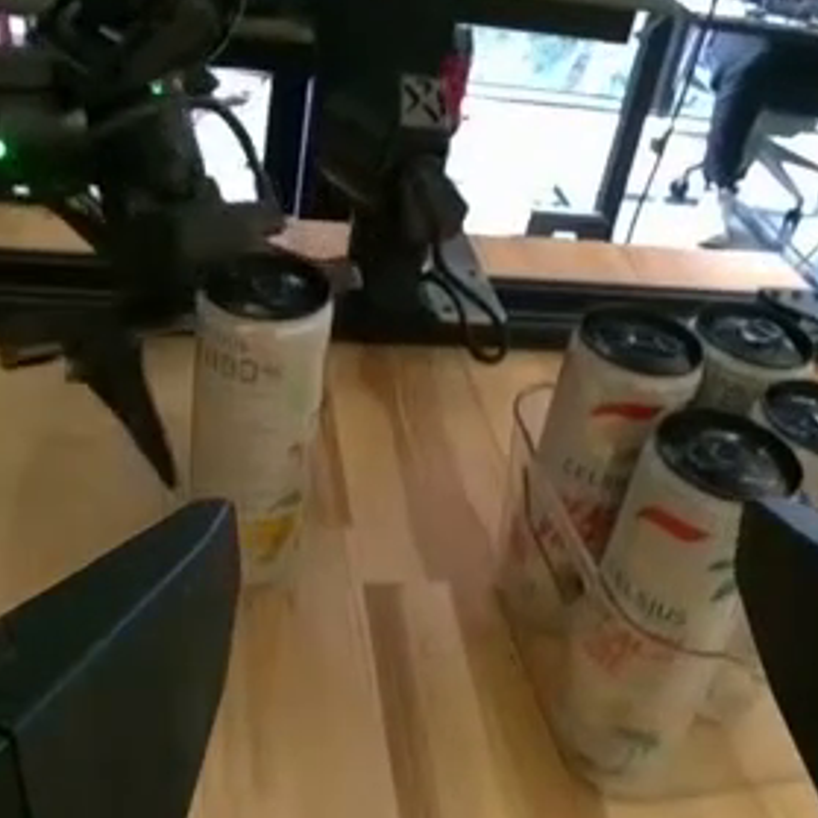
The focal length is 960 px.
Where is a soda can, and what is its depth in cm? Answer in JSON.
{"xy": [760, 353], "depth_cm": 41.6}
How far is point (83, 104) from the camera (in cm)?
43.4
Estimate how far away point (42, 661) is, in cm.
6.7
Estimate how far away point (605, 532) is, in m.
0.424
